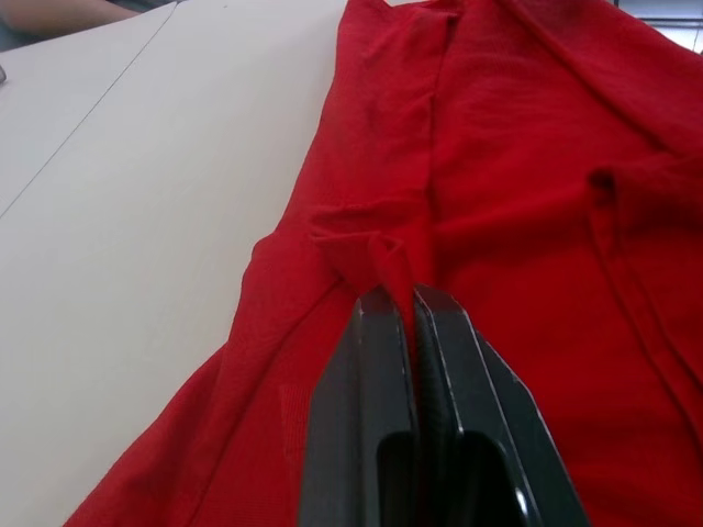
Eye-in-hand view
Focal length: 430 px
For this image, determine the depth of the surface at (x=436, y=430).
0.061 m

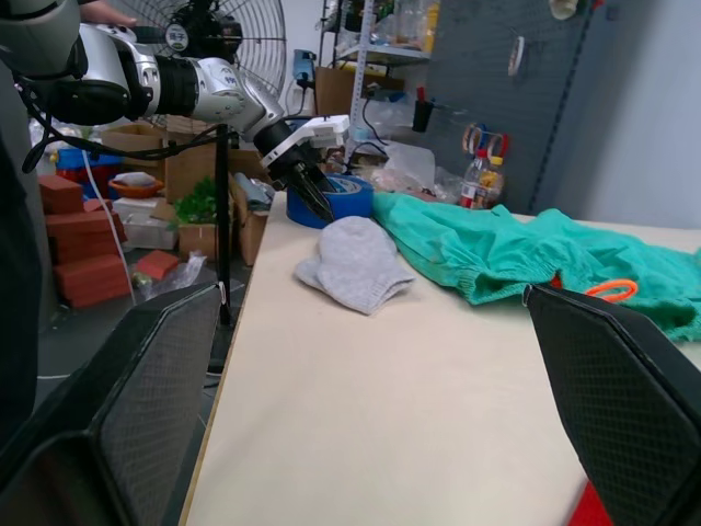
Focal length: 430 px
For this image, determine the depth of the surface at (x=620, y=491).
0.068 m

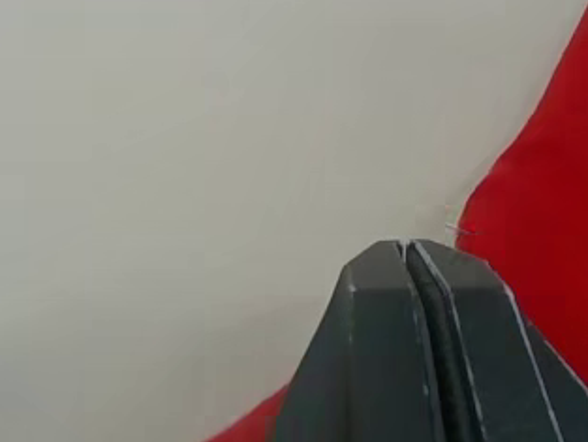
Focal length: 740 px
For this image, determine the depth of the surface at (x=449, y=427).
0.062 m

